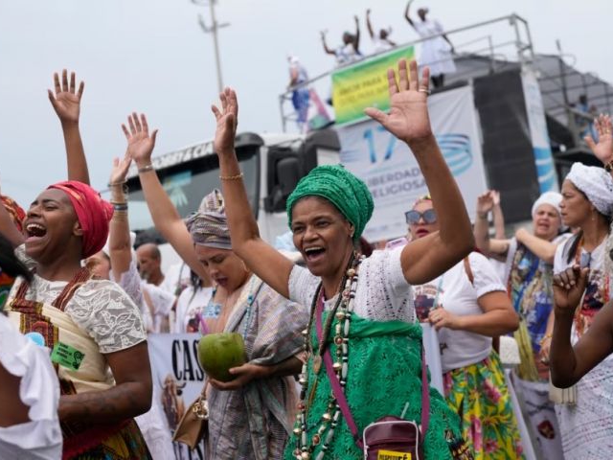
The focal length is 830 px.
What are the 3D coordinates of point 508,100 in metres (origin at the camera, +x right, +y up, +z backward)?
(3.63, 2.34, -14.81)

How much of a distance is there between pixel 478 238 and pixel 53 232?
4328 millimetres

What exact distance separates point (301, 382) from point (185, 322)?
3.16 m

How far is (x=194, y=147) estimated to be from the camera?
10.9 meters

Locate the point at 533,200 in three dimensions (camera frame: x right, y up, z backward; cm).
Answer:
(407, 52, -1476)

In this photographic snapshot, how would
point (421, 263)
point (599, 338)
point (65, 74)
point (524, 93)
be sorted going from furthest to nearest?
point (524, 93) → point (65, 74) → point (599, 338) → point (421, 263)

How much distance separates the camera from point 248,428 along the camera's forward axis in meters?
3.97

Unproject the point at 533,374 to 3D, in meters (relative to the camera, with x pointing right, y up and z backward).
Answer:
(1.70, -1.08, -6.17)

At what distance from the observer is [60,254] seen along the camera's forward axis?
323 cm

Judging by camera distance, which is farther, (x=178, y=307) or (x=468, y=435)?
(x=178, y=307)

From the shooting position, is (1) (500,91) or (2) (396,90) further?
(1) (500,91)

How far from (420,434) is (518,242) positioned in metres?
4.04

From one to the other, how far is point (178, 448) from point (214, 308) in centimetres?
141

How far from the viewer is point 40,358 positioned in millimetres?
2127

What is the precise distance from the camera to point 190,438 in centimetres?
430

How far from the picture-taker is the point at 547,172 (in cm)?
1481

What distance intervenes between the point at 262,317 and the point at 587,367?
1504mm

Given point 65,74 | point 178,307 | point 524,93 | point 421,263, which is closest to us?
point 421,263

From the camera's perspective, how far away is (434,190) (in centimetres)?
270

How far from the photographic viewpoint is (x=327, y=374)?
2945mm

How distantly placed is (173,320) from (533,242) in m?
3.05

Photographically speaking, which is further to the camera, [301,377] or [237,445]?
[237,445]

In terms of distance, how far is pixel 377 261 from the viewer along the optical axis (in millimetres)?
3006
